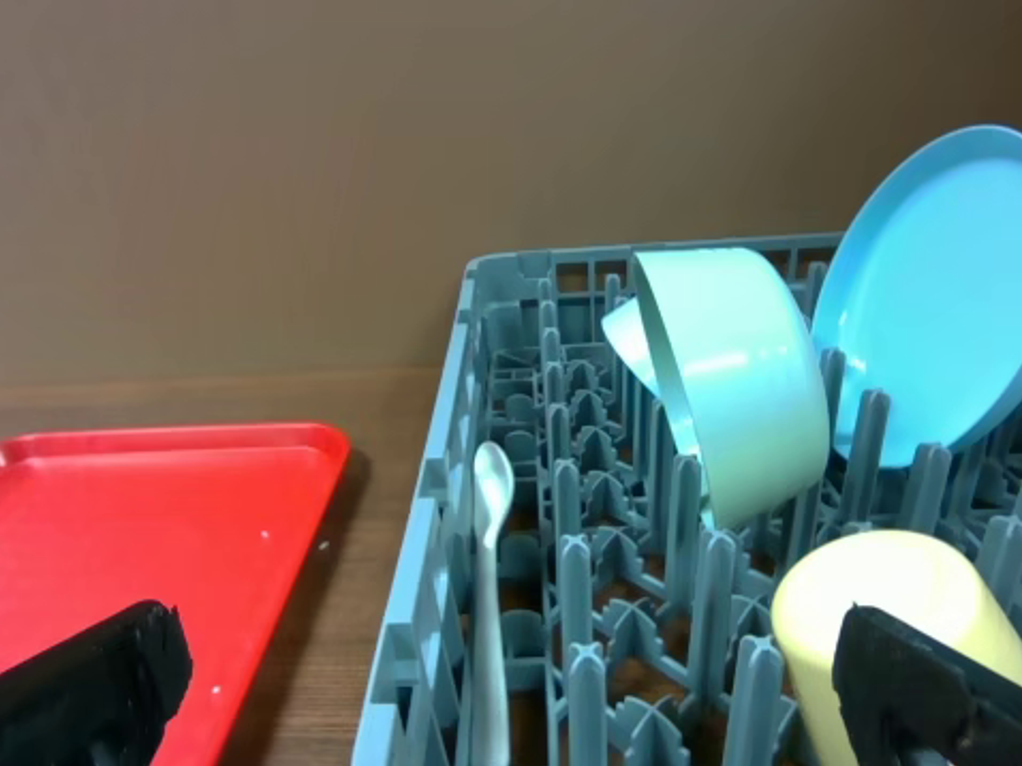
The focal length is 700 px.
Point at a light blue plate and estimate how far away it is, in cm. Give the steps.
Position in the image: (952, 279)
Edges: (883, 465), (1012, 130)
Span in pixels = √((1012 − 883)² + (465 − 130)²) = 359 px
True span ≈ 17.6 cm
Depth = focal length × true span ÷ span in pixels = 700 × 17.6 ÷ 359 = 34.3 cm
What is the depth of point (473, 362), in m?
0.450
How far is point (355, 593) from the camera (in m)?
0.373
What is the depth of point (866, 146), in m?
0.551
